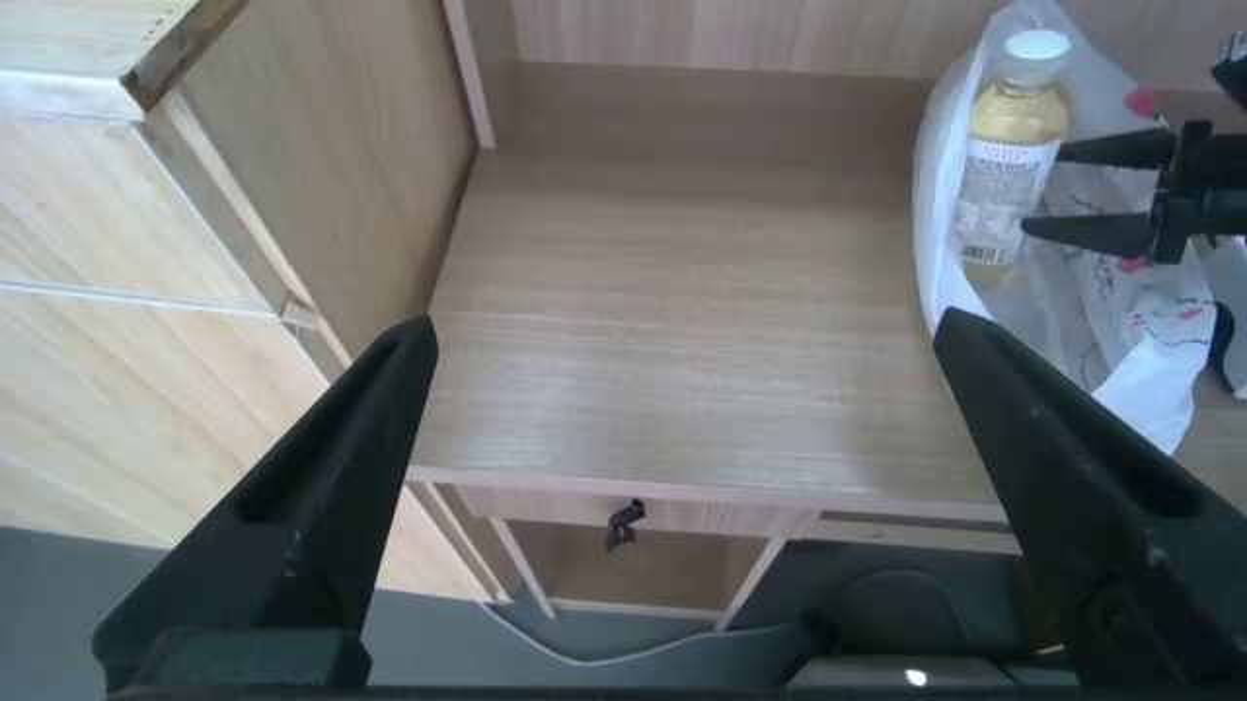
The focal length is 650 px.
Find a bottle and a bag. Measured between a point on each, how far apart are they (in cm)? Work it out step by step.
Bottle: at (1020, 117), depth ≈ 43.1 cm
Bag: at (1111, 314), depth ≈ 46.8 cm
Offset in the image plane ≈ 15.8 cm
Depth offset = 46.8 - 43.1 = 3.7 cm
Straight-line distance = √(offset in the image plane² + depth offset²) = √(15.8² + 3.7²) = 16.2 cm
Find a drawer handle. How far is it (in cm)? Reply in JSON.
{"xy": [630, 515], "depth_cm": 48.0}
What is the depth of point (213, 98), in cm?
29.6
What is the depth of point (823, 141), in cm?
62.9
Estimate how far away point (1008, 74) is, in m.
0.44
